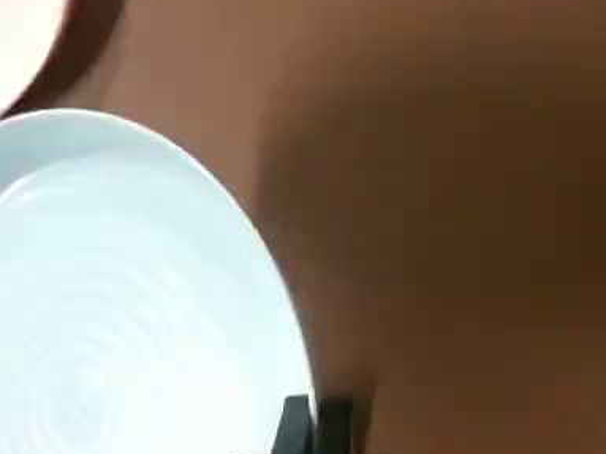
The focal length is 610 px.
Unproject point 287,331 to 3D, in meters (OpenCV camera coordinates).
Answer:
(-0.004, 0.027, 0.162)

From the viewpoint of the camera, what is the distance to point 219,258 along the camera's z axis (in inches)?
6.74

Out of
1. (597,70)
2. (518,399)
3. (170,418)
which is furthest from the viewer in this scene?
(518,399)

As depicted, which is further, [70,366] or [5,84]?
[5,84]

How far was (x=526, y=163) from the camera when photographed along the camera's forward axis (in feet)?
0.92

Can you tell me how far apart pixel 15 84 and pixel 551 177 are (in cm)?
26.8

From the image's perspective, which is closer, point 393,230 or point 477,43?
point 477,43

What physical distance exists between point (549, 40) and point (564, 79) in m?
0.02

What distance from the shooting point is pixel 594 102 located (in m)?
0.27

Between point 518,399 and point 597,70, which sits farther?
point 518,399

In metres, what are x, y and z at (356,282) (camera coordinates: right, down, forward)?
(0.028, 0.028, 0.309)

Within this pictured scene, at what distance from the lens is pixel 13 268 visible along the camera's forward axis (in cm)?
20.5

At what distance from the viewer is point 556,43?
0.27 metres

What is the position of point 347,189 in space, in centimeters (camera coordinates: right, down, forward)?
(2.2, -1.9, 30.0)

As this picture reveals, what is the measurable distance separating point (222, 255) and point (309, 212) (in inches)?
5.49

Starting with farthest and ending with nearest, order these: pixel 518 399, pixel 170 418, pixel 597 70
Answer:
pixel 518 399, pixel 597 70, pixel 170 418

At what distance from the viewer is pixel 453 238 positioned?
0.29 meters

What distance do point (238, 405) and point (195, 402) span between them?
0.050 ft

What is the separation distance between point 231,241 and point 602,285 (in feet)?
0.66

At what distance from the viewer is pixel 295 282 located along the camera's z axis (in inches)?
12.42

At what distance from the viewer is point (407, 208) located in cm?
29.6

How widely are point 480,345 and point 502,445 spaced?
0.184ft

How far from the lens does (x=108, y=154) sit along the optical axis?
0.18 m
